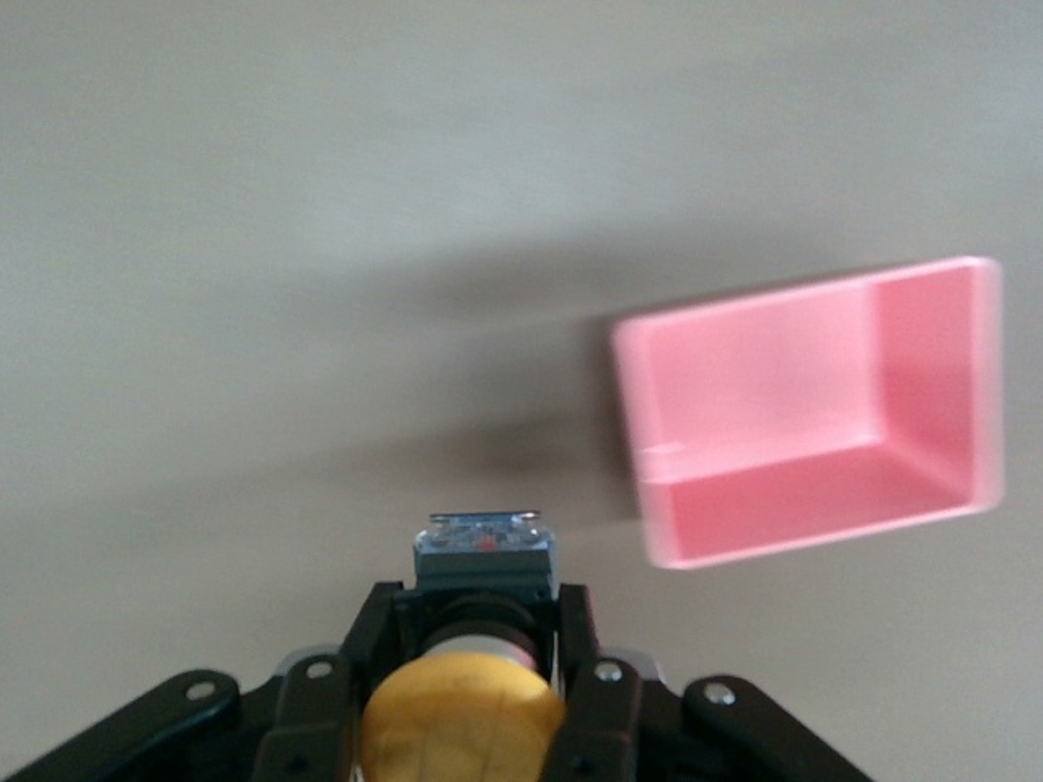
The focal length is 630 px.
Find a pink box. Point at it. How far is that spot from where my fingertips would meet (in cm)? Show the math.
Where the fingertips would meet: pixel (484, 623), depth ≈ 16.4 cm
Pink box: pixel (812, 414), depth ≈ 32.6 cm
Forward = object depth - fingertip depth = 32.6 - 16.4 = 16.2 cm
Right of the fingertips ≈ 15.9 cm
Down from the fingertips ≈ -4.9 cm
Straight-line distance = sqrt(forward^2 + right^2 + down^2) = sqrt(16.2^2 + 15.9^2 + (-4.9)^2) = 23.2 cm
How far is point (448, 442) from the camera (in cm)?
32.3
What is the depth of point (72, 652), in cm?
34.2
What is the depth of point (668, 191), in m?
0.298
